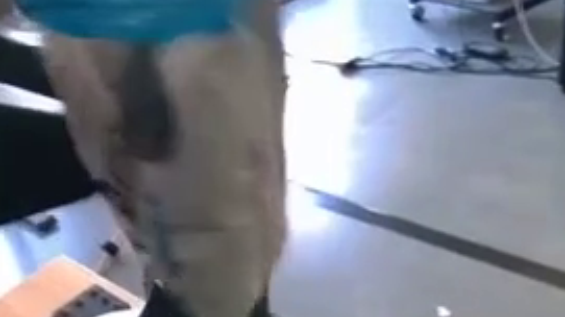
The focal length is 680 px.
Of the point at (121,169) and the point at (90,232), which has the smaller depth?

point at (121,169)

what depth is the point at (455,307) at
Measure in cm.

194

Tell me if the point at (342,67) is beyond 200cm from the camera.

yep

What's the distance between the point at (90,232) and the point at (115,17)? Measure in cm.

249

